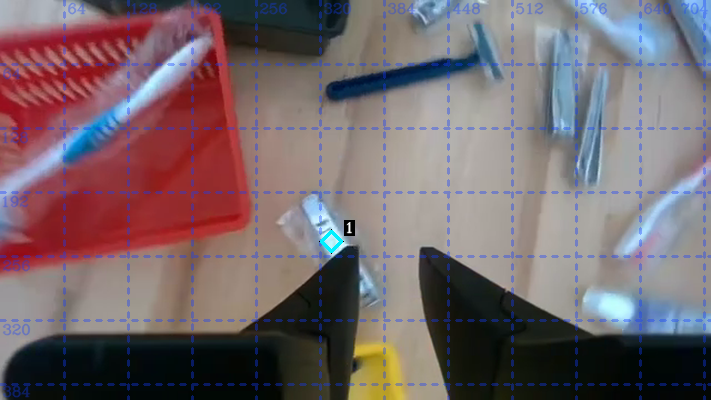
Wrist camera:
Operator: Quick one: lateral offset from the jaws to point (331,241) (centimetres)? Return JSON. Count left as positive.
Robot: {"left_cm": 2.7}
